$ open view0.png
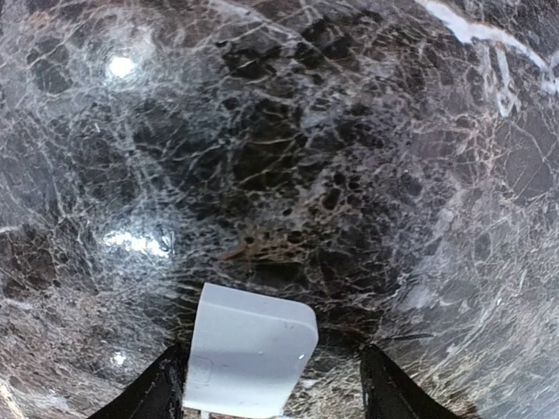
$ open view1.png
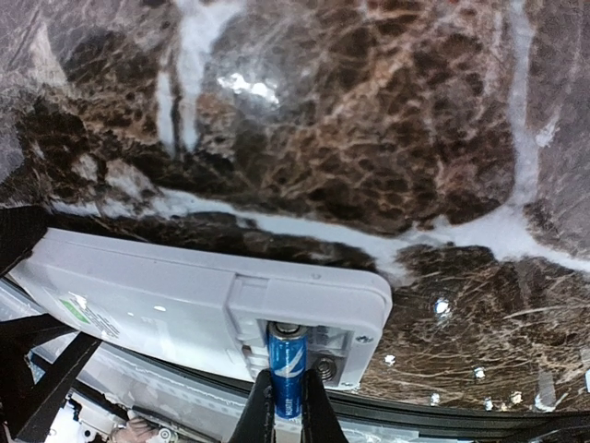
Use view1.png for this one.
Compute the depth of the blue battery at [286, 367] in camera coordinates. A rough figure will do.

0.08 m

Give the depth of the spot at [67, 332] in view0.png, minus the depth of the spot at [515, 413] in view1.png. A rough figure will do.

-0.04 m

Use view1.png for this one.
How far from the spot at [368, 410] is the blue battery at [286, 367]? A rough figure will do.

0.10 m

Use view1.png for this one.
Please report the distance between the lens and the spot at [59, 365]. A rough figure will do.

0.11 m

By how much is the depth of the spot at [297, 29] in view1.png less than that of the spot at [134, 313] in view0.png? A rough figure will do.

0.05 m

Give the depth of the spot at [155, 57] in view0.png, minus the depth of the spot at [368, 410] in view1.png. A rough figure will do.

-0.08 m

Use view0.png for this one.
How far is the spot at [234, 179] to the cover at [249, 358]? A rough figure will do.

0.05 m

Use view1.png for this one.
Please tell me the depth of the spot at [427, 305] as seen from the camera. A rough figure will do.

0.08 m

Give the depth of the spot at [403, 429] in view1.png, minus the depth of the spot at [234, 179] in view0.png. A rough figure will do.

0.10 m

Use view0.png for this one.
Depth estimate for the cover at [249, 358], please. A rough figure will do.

0.08 m

